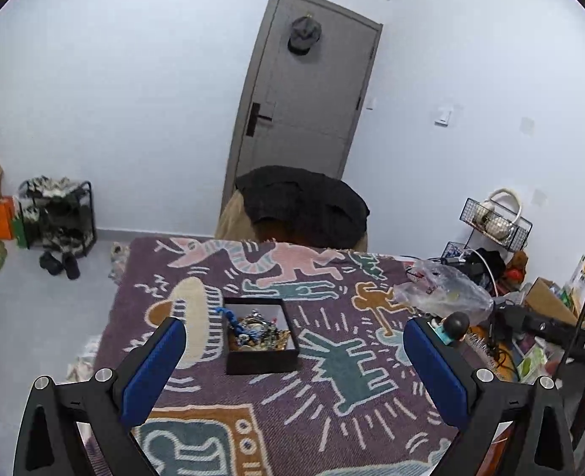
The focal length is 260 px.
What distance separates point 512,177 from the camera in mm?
734

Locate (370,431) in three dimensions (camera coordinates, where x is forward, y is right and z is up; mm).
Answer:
(291, 114, -280)

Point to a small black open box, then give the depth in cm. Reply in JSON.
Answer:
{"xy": [260, 357], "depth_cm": 33.4}

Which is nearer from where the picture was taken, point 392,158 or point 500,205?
point 500,205

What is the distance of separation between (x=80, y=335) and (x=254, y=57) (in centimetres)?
192.9

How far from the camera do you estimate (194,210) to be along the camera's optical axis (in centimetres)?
182.2

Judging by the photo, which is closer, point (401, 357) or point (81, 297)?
point (401, 357)

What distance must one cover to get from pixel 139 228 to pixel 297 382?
72.25 inches

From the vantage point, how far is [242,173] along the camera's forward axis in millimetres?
1787

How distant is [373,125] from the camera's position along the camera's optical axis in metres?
1.63

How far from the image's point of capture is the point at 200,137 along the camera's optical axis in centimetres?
157.9

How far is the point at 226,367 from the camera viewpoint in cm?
33.3

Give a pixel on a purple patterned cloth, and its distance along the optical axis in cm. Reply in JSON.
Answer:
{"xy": [334, 413], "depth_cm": 31.4}

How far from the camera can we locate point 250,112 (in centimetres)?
158.7

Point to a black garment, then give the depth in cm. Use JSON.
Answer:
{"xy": [303, 205], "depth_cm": 88.7}

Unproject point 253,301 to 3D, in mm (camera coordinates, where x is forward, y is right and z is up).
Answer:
(428, -65, -107)

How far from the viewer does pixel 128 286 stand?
426 mm

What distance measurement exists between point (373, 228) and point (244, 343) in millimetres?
1387

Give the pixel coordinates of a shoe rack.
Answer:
[59,214]

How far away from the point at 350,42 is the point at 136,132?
64.19 inches

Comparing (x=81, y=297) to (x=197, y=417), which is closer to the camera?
(x=197, y=417)
